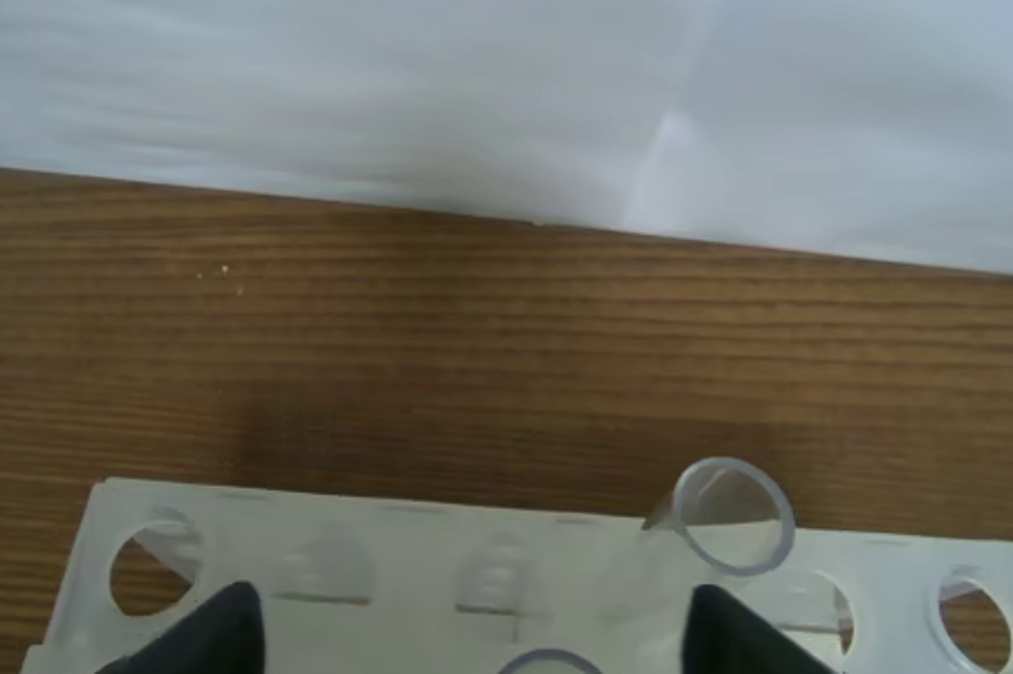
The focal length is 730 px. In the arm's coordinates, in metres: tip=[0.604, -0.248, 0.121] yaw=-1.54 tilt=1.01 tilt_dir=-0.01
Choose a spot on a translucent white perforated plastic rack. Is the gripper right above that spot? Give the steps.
Translucent white perforated plastic rack: at (328, 567)
Going straight down, the gripper lands at: (457, 669)
Offset right in the picture ~ -0.025 m
Offset up in the picture ~ 0.016 m
Picture right, in the arm's axes = (cos(yaw), sin(yaw)) = (cos(-1.54), sin(-1.54)) = (0.031, -1.000)
Picture up, in the arm's axes = (-sin(yaw), cos(yaw)) = (1.000, 0.031)
Move = offset right * picture right + offset up * picture up = -0.025 * (0.031, -1.000) + 0.016 * (1.000, 0.031) = (0.015, 0.025) m
New position = tip + move = (0.604, -0.248) + (0.015, 0.025) = (0.619, -0.223) m
Length of the move = sqrt(0.015**2 + 0.025**2) = 0.029 m
Lined up (within 0.02 m)? 0.029 >= 0.02, so no
